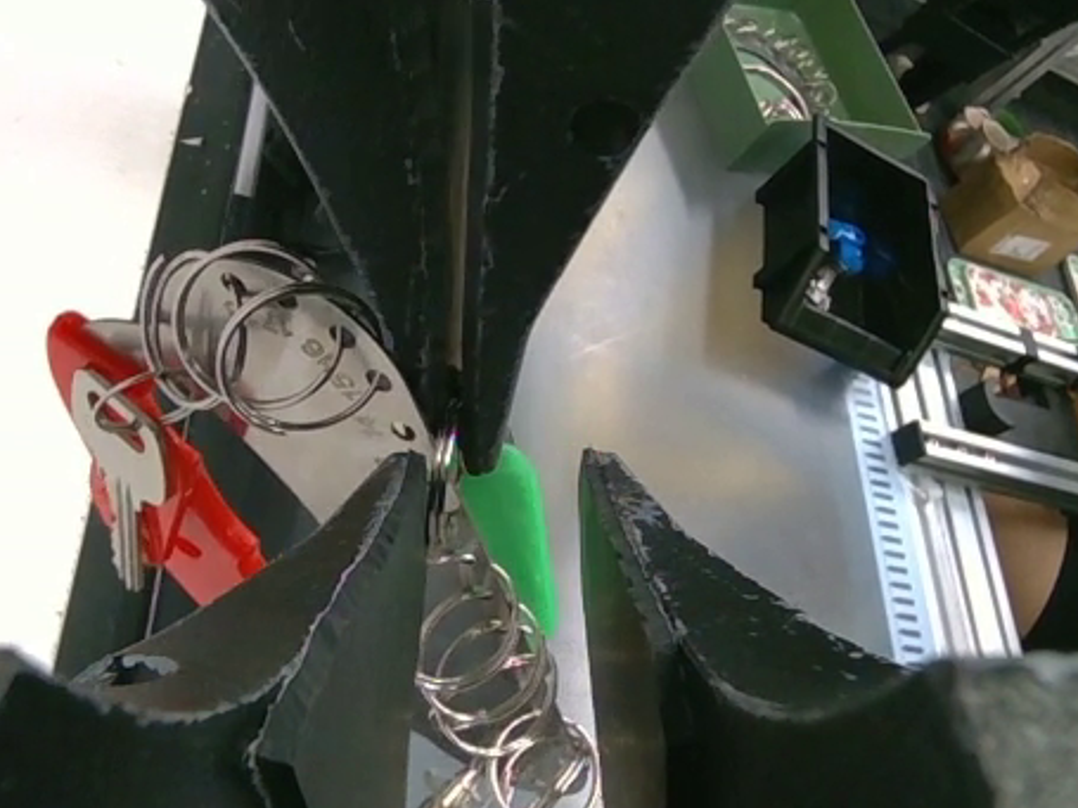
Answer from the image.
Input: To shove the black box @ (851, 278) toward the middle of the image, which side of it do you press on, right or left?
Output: right
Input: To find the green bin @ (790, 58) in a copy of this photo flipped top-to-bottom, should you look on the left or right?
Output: right
